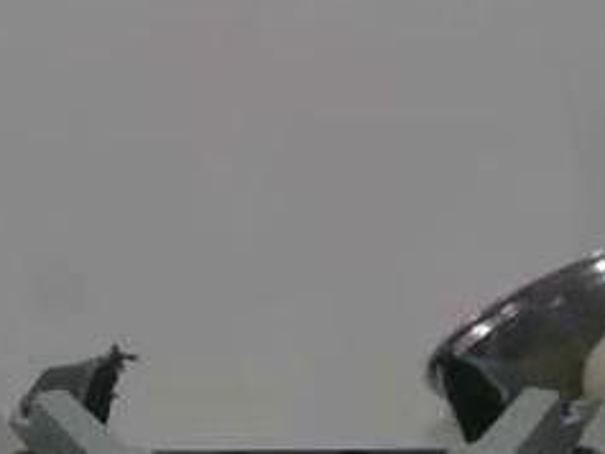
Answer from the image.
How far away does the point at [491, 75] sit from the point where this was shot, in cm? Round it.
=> 78 centimetres
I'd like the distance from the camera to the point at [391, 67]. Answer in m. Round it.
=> 0.76 metres
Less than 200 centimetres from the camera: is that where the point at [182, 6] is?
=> yes
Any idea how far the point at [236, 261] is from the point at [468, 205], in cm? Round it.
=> 22 centimetres
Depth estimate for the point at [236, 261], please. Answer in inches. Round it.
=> 28 inches
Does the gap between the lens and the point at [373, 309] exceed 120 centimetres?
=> no
